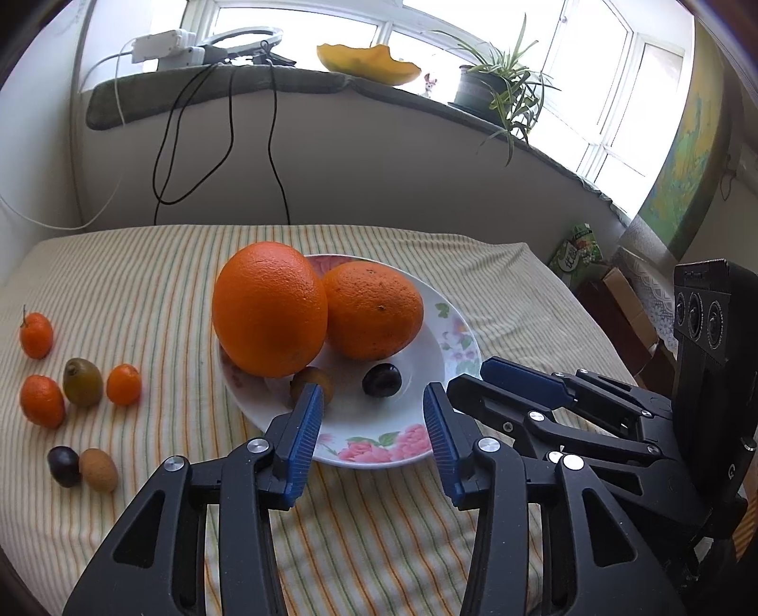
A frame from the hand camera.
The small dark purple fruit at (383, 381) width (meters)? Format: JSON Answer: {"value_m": 0.025}
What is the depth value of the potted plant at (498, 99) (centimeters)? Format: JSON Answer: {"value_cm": 33.7}
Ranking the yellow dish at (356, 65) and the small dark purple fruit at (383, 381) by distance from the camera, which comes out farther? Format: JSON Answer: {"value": "yellow dish"}
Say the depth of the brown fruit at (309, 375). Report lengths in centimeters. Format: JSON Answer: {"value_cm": 16.1}
